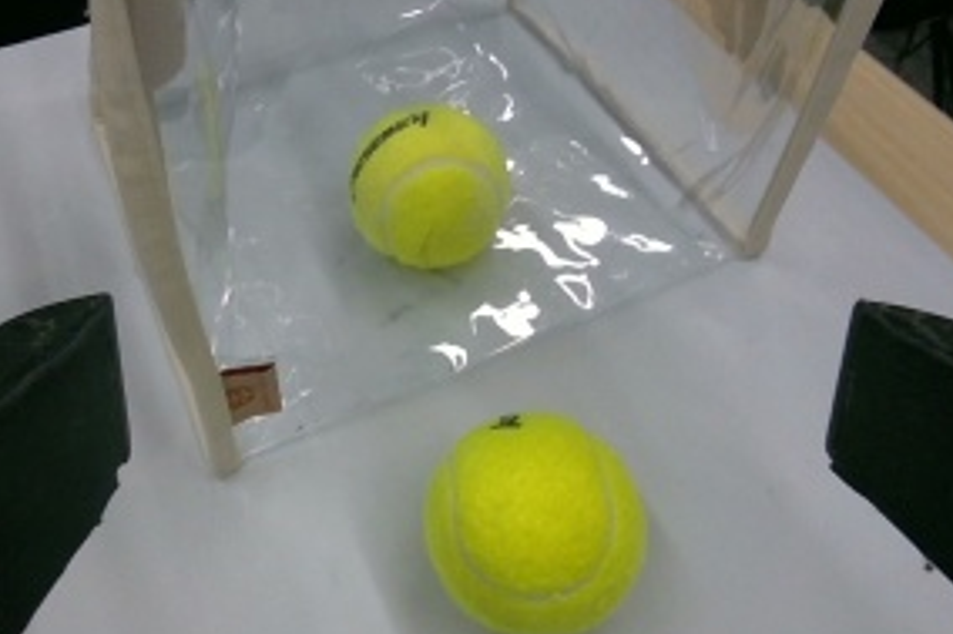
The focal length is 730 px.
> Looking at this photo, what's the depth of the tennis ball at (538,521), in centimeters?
approximately 19.5 cm
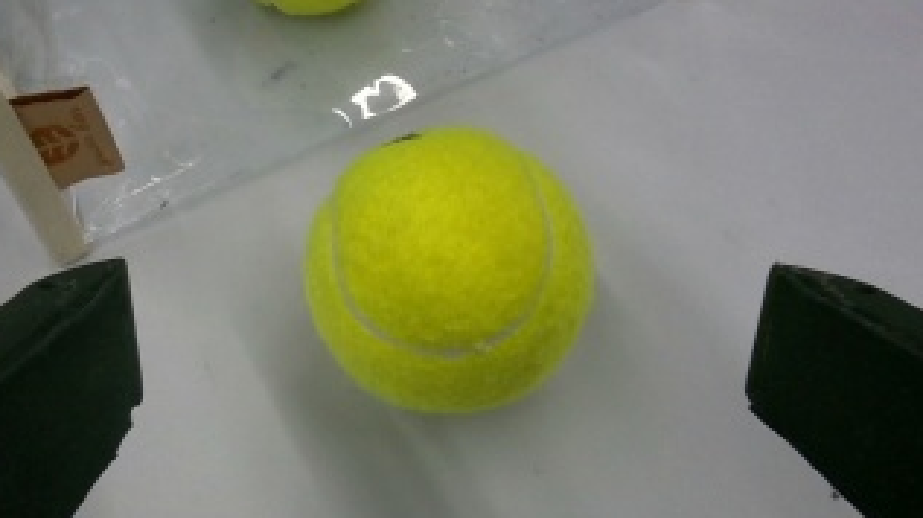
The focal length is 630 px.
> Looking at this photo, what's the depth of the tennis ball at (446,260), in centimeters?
approximately 11.9 cm
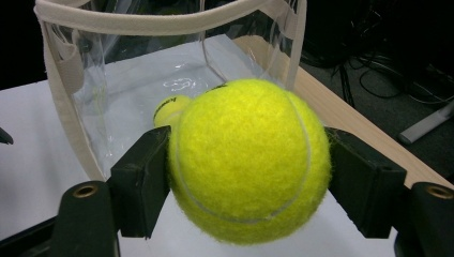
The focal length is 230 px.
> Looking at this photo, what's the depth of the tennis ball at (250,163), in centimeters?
approximately 5.8 cm
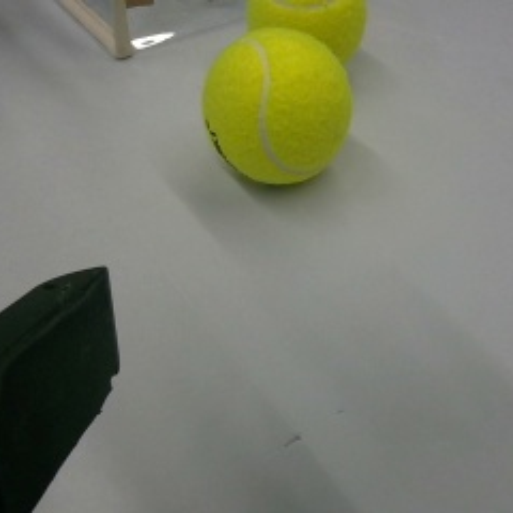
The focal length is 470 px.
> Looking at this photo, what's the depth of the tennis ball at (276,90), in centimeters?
approximately 17.8 cm
